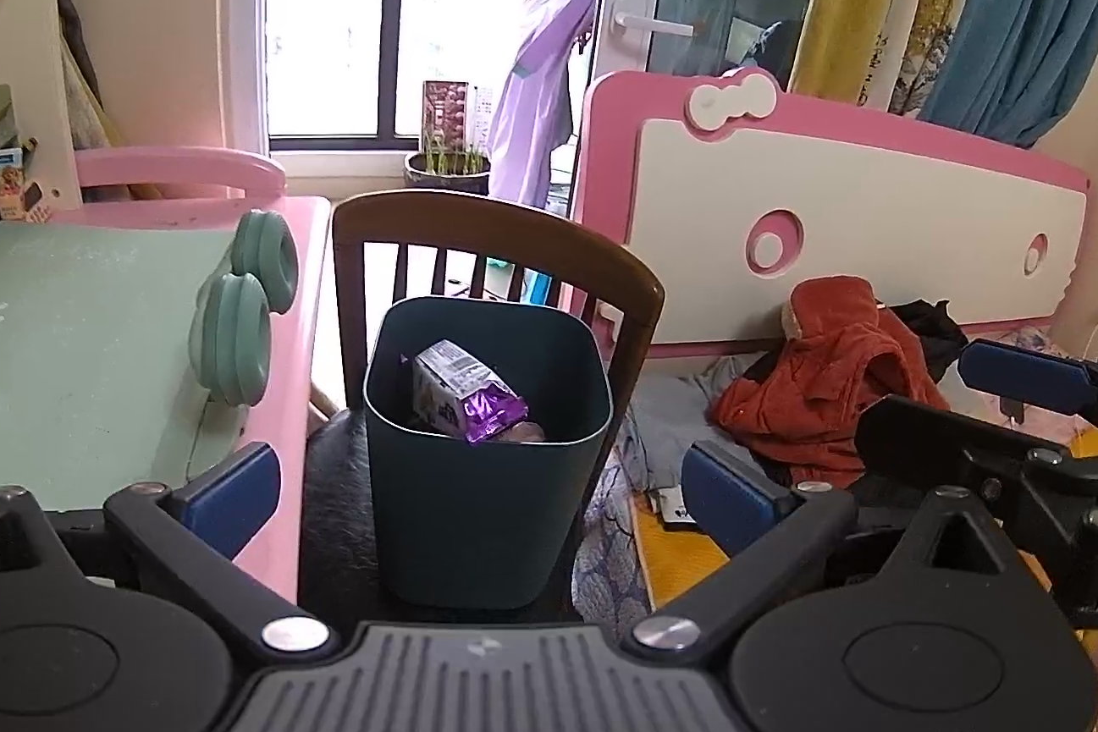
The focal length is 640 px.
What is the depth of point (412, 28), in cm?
229.6
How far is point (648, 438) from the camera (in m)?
0.861
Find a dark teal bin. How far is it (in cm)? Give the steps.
Location: (471, 525)
Edge pixels: (369, 445), (594, 464)
Size in the image = √((594 - 369)² + (464 - 445)²) = 226 px
Actual size ≈ 19.4 cm
Distance = focal length × actual size / size in the image = 640 × 19.4 / 226 = 54.9 cm
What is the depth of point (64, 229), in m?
0.618
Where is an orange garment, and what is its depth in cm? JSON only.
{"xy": [848, 353], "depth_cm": 77.0}
